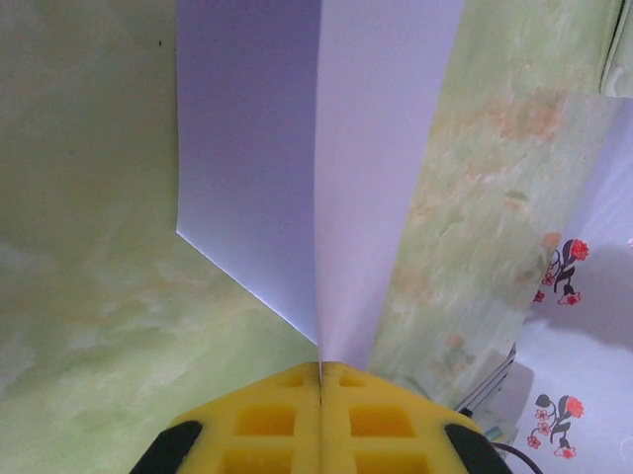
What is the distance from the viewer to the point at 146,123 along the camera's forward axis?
0.078m

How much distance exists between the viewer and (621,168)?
550 mm

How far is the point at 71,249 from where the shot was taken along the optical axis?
0.250 feet

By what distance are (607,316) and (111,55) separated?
2.297 feet

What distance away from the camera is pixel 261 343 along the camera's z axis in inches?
5.19

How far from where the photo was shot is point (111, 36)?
0.068 meters

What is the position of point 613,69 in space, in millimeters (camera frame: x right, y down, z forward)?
(269, -152, 349)

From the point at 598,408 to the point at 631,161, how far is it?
1.207 feet

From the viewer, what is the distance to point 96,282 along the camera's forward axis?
3.24 inches

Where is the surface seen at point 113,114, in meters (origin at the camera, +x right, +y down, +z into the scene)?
(-0.038, -0.023, 0.073)

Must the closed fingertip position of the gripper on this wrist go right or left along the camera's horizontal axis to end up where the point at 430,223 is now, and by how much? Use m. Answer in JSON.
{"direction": "right", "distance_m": 0.057}

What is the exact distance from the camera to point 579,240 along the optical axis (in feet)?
1.928

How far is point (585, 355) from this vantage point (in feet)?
1.934

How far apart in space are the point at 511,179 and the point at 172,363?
0.837 feet

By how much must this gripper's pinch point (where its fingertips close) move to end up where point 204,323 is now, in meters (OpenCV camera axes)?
(-0.033, -0.005, 0.014)

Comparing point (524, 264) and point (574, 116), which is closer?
point (574, 116)

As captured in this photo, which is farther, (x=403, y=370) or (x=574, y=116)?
(x=574, y=116)

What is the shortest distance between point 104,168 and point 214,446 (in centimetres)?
5.5

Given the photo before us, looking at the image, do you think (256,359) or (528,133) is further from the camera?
(528,133)

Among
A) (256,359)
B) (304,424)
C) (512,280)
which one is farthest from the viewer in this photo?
(512,280)

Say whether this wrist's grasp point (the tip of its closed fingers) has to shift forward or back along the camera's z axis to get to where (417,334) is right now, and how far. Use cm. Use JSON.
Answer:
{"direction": "forward", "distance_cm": 15.0}

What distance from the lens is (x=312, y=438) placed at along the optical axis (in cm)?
6.0

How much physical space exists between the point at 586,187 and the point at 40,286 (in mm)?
687

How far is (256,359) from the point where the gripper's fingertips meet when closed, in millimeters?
46

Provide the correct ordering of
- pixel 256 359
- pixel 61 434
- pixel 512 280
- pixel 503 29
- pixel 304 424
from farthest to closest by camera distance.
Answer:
1. pixel 512 280
2. pixel 503 29
3. pixel 256 359
4. pixel 61 434
5. pixel 304 424

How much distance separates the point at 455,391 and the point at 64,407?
0.393 m

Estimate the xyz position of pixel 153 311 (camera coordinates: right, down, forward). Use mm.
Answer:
(-40, 18, 96)
